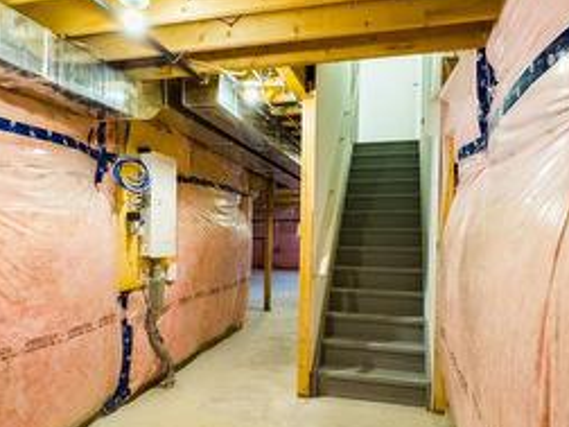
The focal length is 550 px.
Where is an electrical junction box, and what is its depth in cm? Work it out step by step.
Pixel: (159, 206)
Edges: (159, 256), (161, 154)
Apparent size = sqrt((161 - 159)^2 + (256 - 154)^2) = 102 px
True size ≈ 75.9 cm
Depth = focal length * true size / apparent size = 550 * 75.9 / 102 = 409.3 cm
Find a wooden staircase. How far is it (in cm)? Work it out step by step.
Pixel: (378, 283)
Edges: (371, 398), (387, 143)
Apparent size = sqrt((387 - 371)^2 + (398 - 143)^2) = 256 px
True size ≈ 221.1 cm
Depth = focal length * true size / apparent size = 550 * 221.1 / 256 = 475.0 cm
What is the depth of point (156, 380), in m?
4.37
